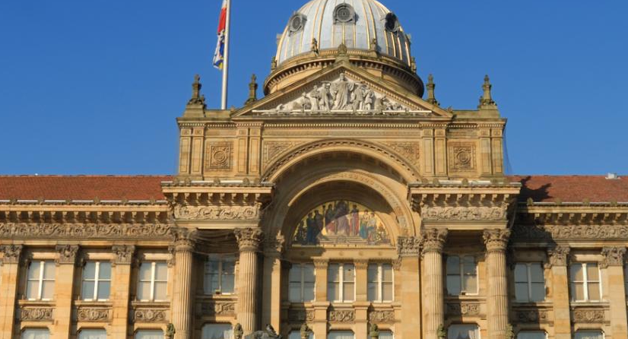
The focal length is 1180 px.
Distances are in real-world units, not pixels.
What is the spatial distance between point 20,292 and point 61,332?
2.72 metres

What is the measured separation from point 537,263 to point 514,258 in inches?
41.7

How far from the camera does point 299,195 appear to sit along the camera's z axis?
49296 millimetres

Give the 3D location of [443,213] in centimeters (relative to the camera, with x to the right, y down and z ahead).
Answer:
(522, 176, 4732)

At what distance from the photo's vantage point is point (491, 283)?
46514 mm

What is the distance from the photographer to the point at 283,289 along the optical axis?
49.1 m

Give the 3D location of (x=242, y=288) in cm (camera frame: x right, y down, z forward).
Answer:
(-280, 471, 4693)

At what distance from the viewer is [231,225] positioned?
4760cm

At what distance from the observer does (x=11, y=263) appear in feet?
166

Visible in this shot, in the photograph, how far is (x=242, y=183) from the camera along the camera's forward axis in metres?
47.8

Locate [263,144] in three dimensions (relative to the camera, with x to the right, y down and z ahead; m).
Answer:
(-2.09, -1.03, 49.06)

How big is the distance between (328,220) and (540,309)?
379 inches

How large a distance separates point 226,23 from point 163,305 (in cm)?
1474

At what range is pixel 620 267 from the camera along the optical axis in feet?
162

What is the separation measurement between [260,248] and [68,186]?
1228 cm

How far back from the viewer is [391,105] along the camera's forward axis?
163ft

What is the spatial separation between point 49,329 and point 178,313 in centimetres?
655

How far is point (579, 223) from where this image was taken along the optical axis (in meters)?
50.0
